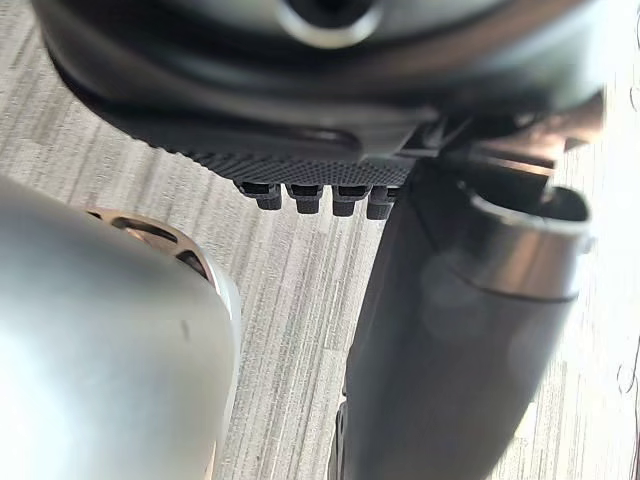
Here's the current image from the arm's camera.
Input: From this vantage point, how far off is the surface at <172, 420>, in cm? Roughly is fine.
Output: 12 centimeters
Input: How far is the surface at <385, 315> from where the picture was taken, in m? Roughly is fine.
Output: 0.06 meters
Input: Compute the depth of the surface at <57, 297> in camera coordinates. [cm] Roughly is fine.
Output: 7 centimeters
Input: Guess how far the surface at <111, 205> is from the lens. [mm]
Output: 473 millimeters
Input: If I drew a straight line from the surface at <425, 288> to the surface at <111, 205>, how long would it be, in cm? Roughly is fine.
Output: 57 centimeters
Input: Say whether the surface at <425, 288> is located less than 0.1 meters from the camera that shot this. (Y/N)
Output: Y
